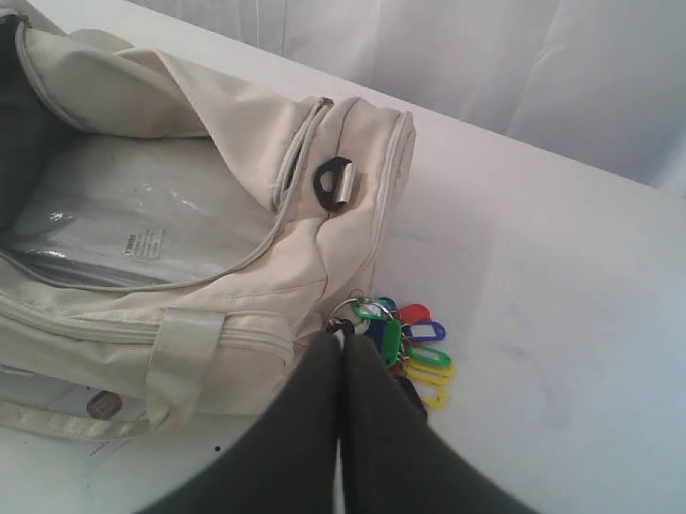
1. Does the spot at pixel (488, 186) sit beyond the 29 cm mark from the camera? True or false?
true
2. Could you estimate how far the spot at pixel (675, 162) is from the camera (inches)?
about 30.1 in
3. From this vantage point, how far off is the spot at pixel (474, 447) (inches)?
about 18.7 in
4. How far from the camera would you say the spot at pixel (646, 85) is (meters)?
about 0.714 m
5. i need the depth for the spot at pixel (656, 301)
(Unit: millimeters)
about 605 mm
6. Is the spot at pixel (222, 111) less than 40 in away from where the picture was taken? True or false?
true
